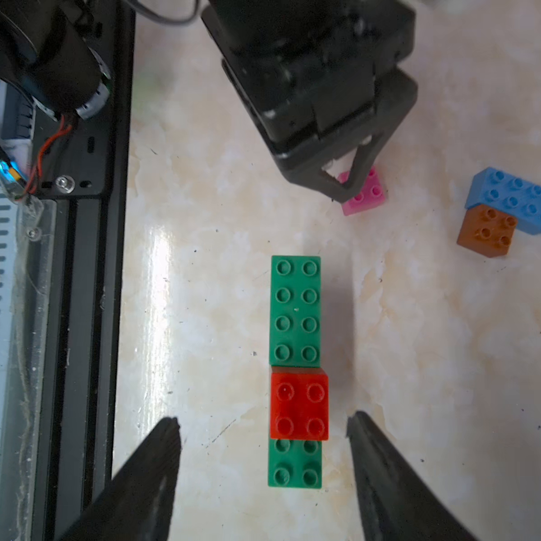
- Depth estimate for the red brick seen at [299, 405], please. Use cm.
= 16.2
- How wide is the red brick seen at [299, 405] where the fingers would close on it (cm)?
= 3.1
